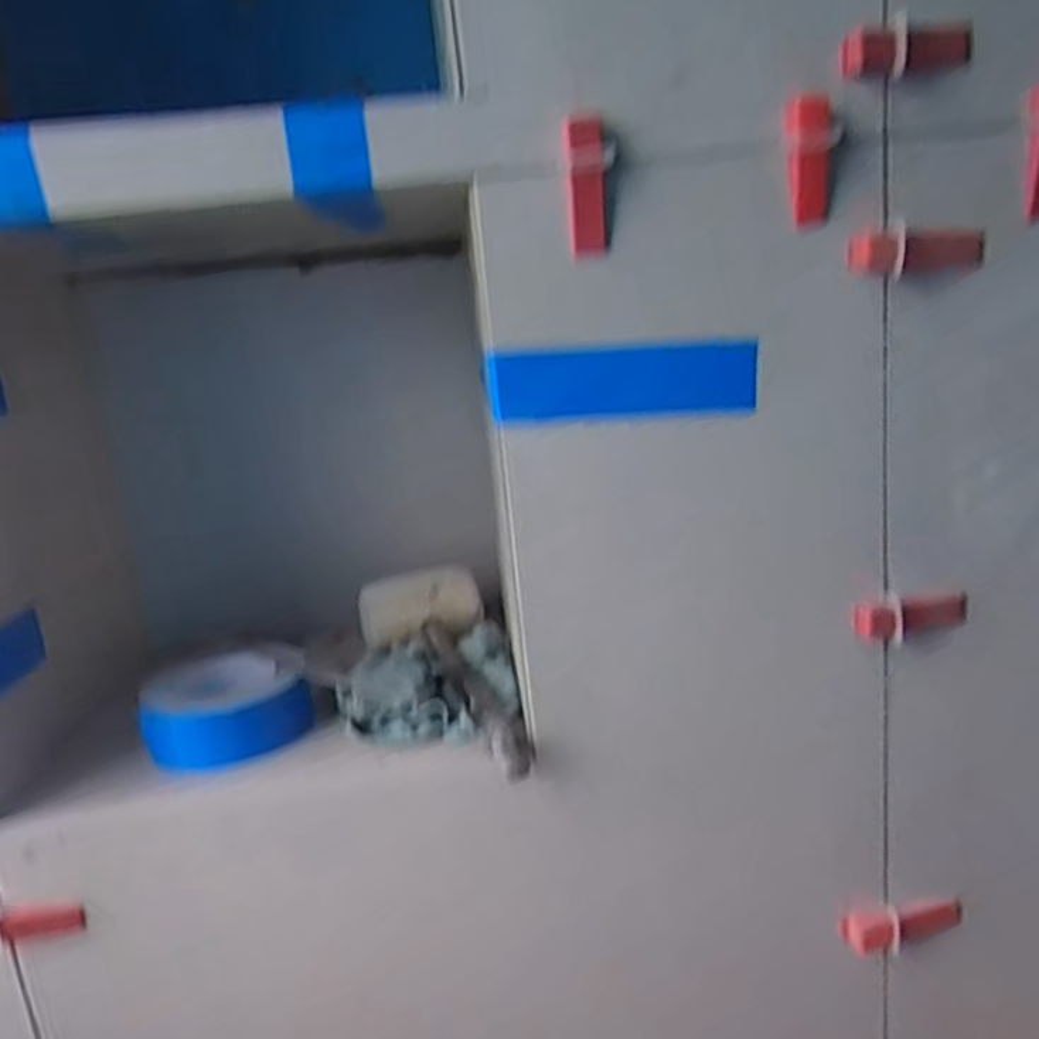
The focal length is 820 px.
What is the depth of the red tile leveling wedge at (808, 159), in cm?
46.7
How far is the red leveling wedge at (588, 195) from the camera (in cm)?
46.1
